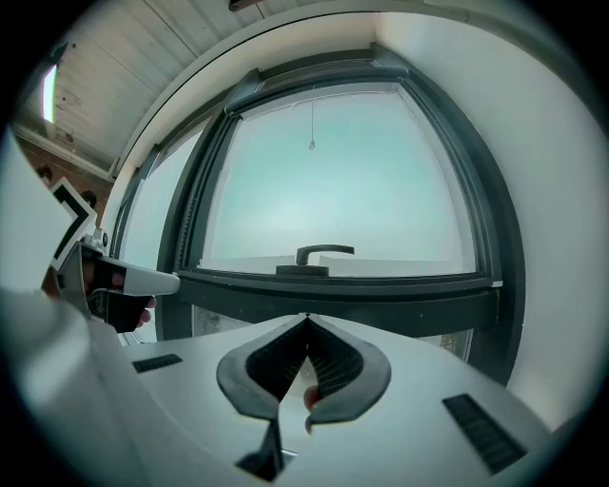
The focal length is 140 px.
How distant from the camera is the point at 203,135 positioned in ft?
1.512

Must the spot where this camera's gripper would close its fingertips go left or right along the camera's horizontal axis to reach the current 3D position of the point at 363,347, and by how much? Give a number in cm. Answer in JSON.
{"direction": "right", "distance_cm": 3.6}

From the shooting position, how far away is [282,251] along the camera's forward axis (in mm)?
357

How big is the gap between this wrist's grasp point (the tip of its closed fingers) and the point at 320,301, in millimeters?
148

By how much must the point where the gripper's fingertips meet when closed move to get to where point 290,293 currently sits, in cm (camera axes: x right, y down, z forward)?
(-2.3, 3.7, 14.7)

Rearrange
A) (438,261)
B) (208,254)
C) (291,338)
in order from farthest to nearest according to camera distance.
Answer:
(208,254) → (438,261) → (291,338)

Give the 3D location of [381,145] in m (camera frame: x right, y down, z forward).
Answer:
(0.220, -0.296, 0.349)

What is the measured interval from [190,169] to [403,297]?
72.8 centimetres

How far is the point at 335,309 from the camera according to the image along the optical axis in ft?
0.766

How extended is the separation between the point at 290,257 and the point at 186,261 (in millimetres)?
352

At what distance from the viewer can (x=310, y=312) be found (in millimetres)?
244

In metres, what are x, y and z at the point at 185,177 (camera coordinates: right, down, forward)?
(-0.450, -0.248, 0.407)

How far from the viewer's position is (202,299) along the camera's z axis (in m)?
0.320

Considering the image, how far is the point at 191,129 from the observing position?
74.0 centimetres

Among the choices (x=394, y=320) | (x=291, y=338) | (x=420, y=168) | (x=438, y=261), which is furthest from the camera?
(x=420, y=168)

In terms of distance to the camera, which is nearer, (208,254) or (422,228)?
(422,228)

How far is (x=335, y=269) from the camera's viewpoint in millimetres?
311

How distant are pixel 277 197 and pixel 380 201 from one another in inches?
10.89

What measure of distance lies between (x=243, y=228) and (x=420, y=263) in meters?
0.471

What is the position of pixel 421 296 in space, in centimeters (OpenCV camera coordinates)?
(19.1, 8.7, 19.6)

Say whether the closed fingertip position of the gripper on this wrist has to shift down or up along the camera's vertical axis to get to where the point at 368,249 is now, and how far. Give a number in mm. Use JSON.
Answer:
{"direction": "up", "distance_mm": 42}

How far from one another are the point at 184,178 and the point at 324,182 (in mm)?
511

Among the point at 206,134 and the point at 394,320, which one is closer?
the point at 394,320

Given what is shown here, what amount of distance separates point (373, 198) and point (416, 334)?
0.990 ft

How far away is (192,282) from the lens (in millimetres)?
339

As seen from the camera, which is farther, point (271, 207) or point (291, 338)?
point (271, 207)

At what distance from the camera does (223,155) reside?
503 mm
